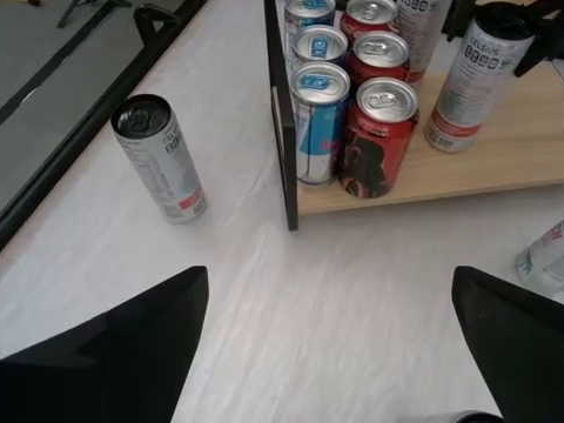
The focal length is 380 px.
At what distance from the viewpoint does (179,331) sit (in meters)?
0.086

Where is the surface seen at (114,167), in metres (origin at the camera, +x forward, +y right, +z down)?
(0.509, -0.222, -0.058)

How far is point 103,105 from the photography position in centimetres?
55.0

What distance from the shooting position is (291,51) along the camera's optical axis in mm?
375

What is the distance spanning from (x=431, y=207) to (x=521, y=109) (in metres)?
0.178

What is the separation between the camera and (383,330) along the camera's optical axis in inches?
15.48

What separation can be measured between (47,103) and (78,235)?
162.3cm

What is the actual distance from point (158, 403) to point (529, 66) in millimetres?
405

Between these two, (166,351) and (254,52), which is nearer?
(166,351)

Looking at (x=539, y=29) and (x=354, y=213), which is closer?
(x=539, y=29)

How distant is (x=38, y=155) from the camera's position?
1579 millimetres

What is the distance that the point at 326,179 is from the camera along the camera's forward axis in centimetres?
41.1

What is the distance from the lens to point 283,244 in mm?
447

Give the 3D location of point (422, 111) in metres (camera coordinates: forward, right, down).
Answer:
(0.484, 0.181, -0.129)

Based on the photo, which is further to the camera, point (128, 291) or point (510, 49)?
point (128, 291)

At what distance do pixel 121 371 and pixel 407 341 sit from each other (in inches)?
14.77

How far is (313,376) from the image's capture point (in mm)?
374

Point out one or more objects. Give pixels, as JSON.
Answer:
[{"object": "wire rail", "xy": [280, 118]}]
